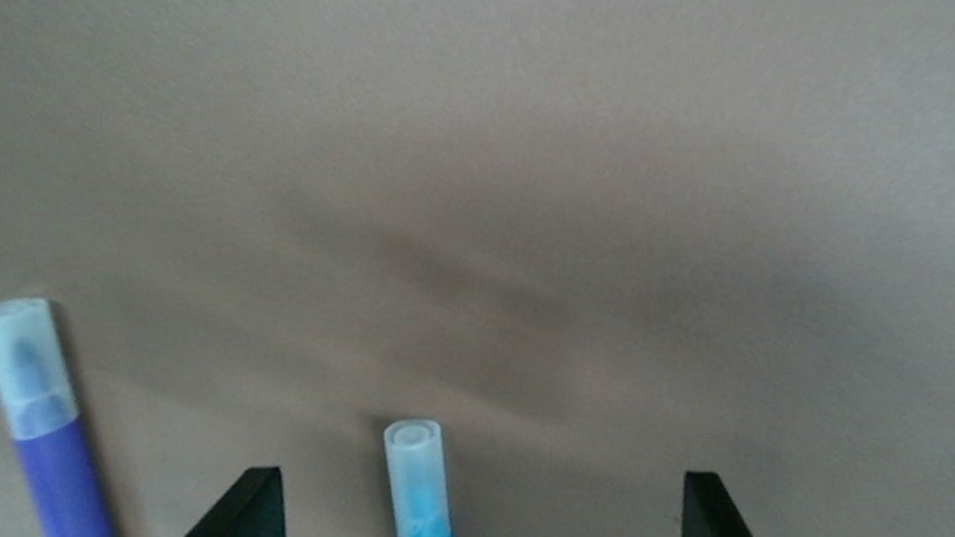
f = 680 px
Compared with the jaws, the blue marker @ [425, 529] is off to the left.
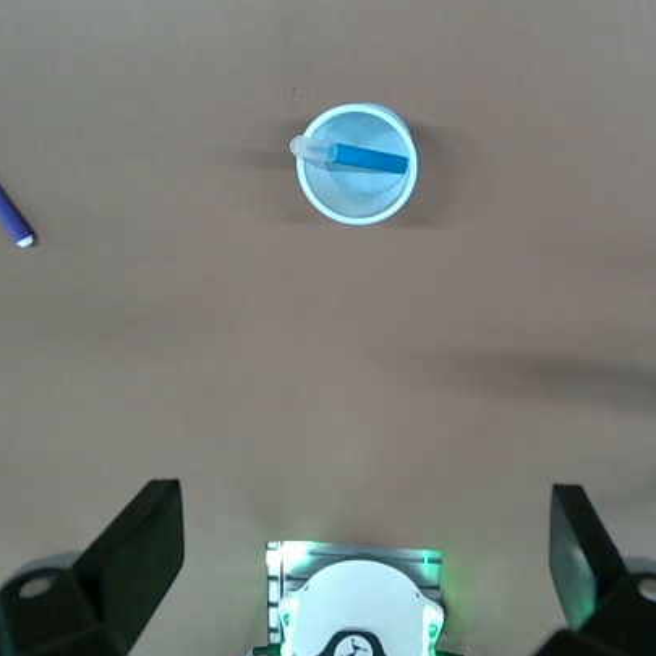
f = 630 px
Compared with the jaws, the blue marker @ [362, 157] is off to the left.
